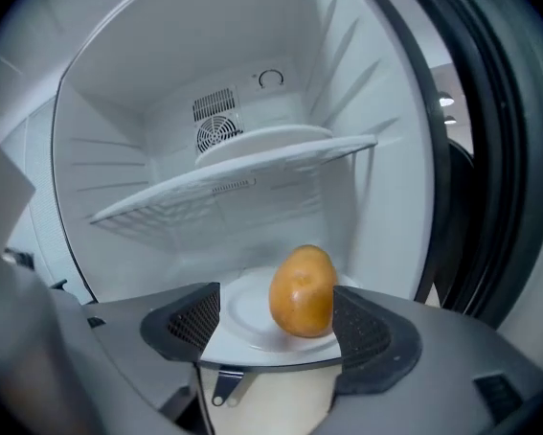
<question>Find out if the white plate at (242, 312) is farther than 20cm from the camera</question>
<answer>No.</answer>
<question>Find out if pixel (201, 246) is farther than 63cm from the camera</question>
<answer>No.</answer>
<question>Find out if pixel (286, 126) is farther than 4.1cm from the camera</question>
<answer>Yes.</answer>
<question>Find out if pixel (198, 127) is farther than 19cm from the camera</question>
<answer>Yes.</answer>
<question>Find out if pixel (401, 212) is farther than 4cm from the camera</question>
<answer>Yes.</answer>
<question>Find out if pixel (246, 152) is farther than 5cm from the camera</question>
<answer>Yes.</answer>
